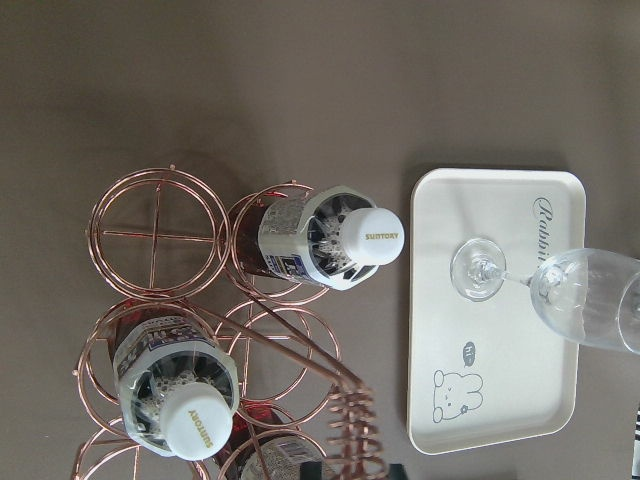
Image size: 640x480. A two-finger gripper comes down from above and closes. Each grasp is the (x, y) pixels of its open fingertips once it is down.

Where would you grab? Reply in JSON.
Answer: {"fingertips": [[487, 295], [490, 242]]}

